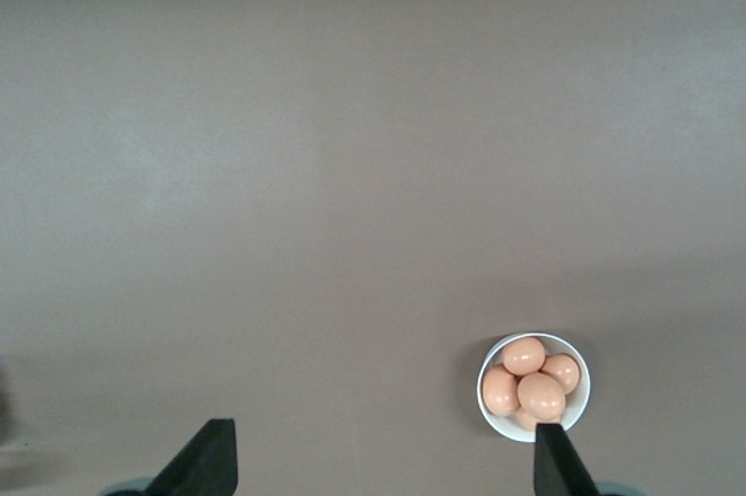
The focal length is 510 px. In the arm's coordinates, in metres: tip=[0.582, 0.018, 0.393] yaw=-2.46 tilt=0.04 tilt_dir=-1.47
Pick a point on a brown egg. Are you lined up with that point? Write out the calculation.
Brown egg: at (523, 357)
Going straight down, the gripper lands at: (401, 274)
Gap right in the picture ≈ 0.123 m
Gap up in the picture ≈ -0.082 m
Picture right, in the arm's axes = (cos(yaw), sin(yaw)) = (cos(-2.46), sin(-2.46)) = (-0.777, -0.630)
Picture up, in the arm's axes = (-sin(yaw), cos(yaw)) = (0.630, -0.777)
Move = gap right · picture right + gap up · picture up = 0.123 · (-0.777, -0.630) + (-0.082) · (0.630, -0.777) = (-0.147, -0.014) m
Goal = tip + move = (0.582, 0.018) + (-0.147, -0.014) = (0.435, 0.004) m
Length of the move = √((-0.147)² + (-0.014)²) = 0.148 m
Lined up (within 0.02 m)? 0.148 ≥ 0.02, so no
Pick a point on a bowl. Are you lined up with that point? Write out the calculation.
Bowl: at (506, 427)
Going straight down, the gripper lands at: (401, 274)
Gap right in the picture ≈ 0.108 m
Gap up in the picture ≈ -0.161 m
Picture right, in the arm's axes = (cos(yaw), sin(yaw)) = (cos(-2.46), sin(-2.46)) = (-0.777, -0.630)
Picture up, in the arm's axes = (-sin(yaw), cos(yaw)) = (0.630, -0.777)
Move = gap right · picture right + gap up · picture up = 0.108 · (-0.777, -0.630) + (-0.161) · (0.630, -0.777) = (-0.185, 0.057) m
Goal = tip + move = (0.582, 0.018) + (-0.185, 0.057) = (0.397, 0.075) m
Length of the move = √((-0.185)² + 0.057²) = 0.194 m
Lined up (within 0.02 m)? 0.194 ≥ 0.02, so no
